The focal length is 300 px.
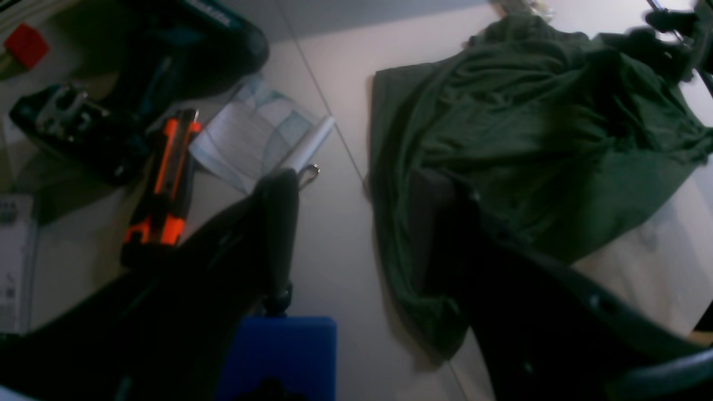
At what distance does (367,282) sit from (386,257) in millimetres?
32

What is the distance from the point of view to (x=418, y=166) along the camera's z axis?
1.172 feet

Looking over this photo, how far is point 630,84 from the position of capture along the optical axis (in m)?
0.470

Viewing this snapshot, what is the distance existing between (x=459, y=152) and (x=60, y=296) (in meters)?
0.416

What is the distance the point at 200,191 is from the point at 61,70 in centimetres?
19.4

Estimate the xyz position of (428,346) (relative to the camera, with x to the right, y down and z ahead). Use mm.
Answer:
(66, 143, 302)

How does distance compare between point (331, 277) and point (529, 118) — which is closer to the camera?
point (331, 277)

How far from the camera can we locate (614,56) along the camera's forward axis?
46.1cm

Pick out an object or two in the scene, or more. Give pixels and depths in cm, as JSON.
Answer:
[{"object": "paper booklet", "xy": [262, 145], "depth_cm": 32.4}]

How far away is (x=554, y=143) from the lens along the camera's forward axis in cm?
40.6

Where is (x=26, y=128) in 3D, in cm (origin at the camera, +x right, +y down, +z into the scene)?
(-24.8, -5.6, 21.8)

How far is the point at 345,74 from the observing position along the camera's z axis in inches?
14.80

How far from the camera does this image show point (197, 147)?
0.295 meters

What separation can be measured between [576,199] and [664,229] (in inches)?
5.90

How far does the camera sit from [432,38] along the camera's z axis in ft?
1.402

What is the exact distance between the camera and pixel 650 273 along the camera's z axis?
0.388 metres

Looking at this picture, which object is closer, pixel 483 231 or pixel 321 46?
pixel 483 231

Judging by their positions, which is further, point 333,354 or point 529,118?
point 529,118
